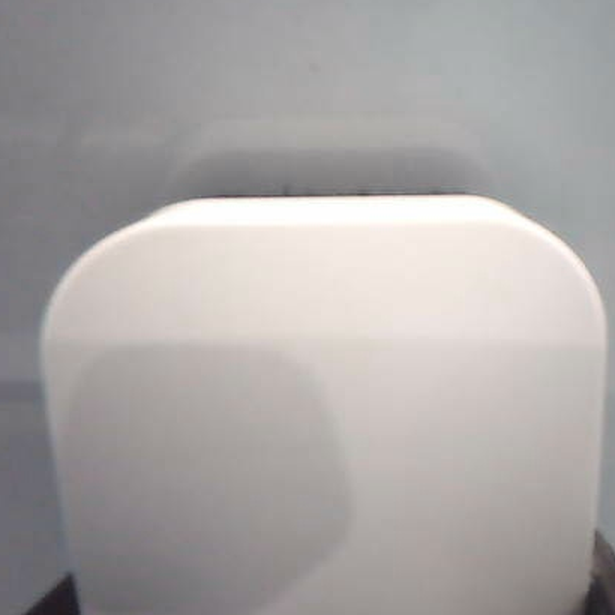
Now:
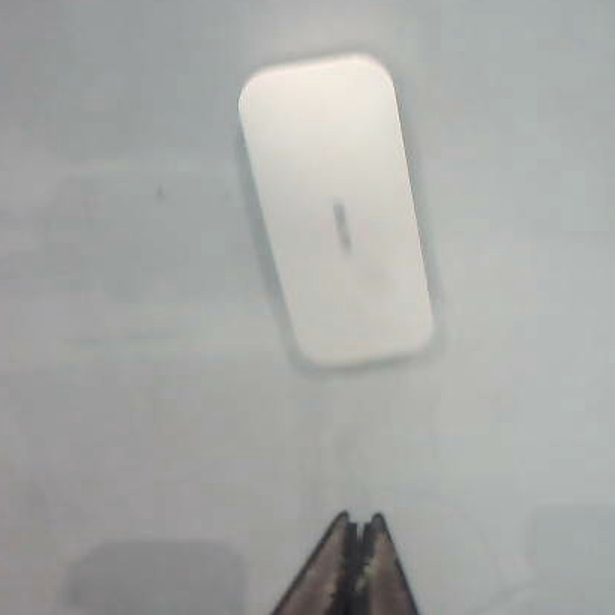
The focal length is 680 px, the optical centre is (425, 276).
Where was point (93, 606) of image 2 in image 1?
out of view
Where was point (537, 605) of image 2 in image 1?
out of view
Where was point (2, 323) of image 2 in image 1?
out of view
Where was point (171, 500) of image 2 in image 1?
out of view
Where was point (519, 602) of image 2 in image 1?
out of view
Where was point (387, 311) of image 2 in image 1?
out of view
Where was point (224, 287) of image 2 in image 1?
out of view
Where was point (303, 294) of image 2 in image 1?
out of view
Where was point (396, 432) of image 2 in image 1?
out of view
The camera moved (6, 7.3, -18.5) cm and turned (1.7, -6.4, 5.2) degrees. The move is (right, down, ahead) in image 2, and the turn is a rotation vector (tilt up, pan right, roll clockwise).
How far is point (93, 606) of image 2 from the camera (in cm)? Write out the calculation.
Same point in image 1: out of view, so can't triangulate
Depth ≈ 36.3 cm
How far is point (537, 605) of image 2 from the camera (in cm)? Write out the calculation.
Same point in image 1: out of view, so can't triangulate
Depth ≈ 38.2 cm
